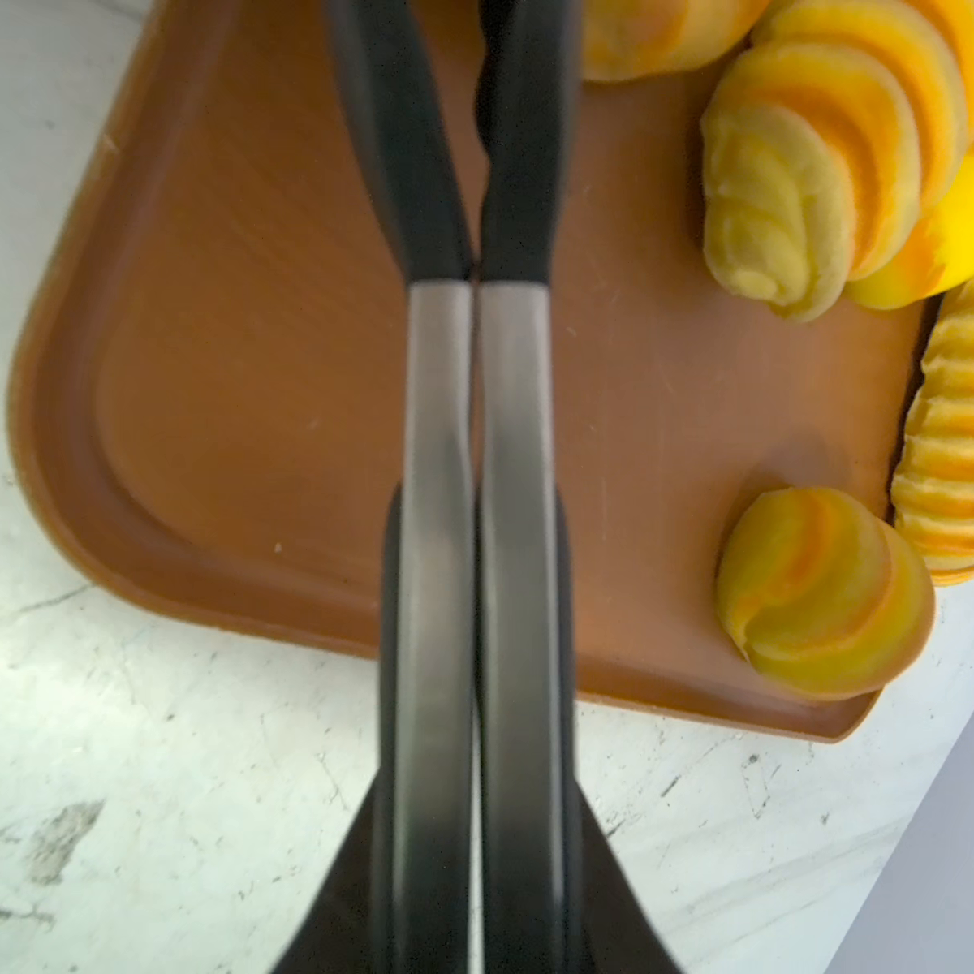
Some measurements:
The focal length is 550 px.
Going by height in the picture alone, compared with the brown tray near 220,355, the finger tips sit lower.
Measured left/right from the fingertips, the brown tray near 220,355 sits 4.4 cm to the left.
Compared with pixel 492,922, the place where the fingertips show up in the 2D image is higher.
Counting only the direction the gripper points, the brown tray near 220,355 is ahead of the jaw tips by 3.7 cm.
